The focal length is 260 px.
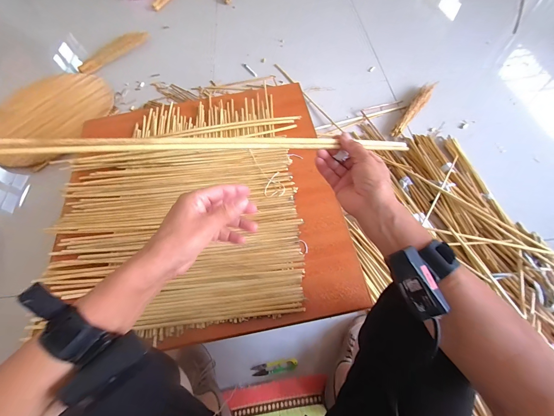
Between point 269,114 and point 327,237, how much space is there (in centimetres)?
42.0

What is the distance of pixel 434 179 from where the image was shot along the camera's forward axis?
908 mm

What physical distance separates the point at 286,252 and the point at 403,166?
62.5cm

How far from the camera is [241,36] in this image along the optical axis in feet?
4.712

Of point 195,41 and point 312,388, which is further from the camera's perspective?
point 195,41

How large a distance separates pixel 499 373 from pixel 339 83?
1.226 m

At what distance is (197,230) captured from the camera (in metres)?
0.291

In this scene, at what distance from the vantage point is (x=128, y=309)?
0.884 feet

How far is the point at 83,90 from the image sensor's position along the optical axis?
128.4 cm

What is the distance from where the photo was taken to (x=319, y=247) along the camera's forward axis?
587 mm

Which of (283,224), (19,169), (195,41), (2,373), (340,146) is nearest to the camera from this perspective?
(2,373)

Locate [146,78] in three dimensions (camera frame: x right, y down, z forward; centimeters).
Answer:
(-66.9, -66.5, 132.1)

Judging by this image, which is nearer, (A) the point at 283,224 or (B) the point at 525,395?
(B) the point at 525,395

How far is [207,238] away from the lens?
303mm

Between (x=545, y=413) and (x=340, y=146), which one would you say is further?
(x=340, y=146)

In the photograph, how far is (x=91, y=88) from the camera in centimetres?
129.4

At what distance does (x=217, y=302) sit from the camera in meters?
0.526

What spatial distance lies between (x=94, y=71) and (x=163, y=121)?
936mm

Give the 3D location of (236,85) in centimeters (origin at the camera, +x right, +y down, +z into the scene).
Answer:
(-19.6, -58.9, 123.7)

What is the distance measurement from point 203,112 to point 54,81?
3.706ft

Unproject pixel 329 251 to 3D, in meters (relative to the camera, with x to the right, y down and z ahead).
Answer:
(0.119, 0.098, 0.579)

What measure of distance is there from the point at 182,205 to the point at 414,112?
108.1 cm

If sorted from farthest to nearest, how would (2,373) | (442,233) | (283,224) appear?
1. (442,233)
2. (283,224)
3. (2,373)
